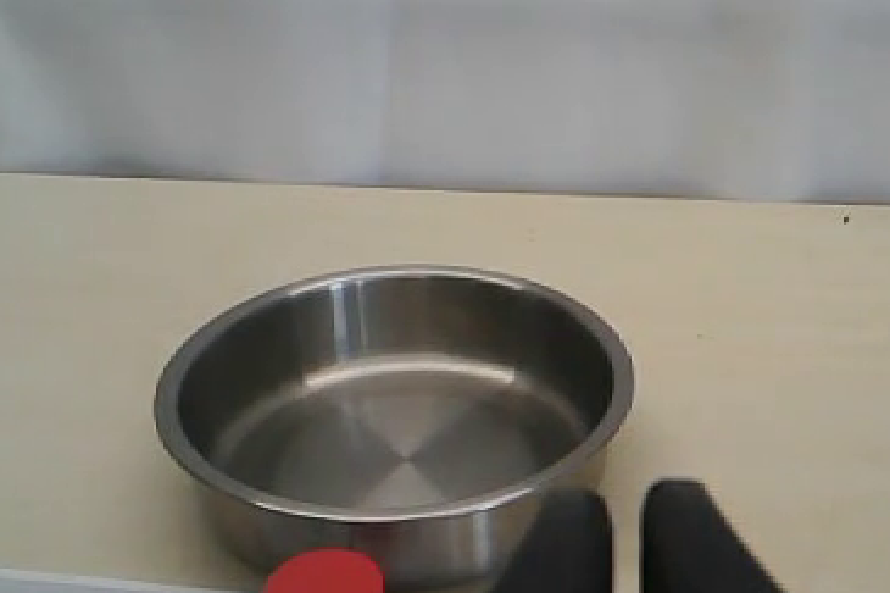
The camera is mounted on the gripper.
Query: Quick check: width of the bowl at column 396, row 411, in cm? Round it. Just the number.
Result: 16
Query: Give me the depth of the bowl at column 396, row 411. (in cm) Round it. Just the number.
Result: 51
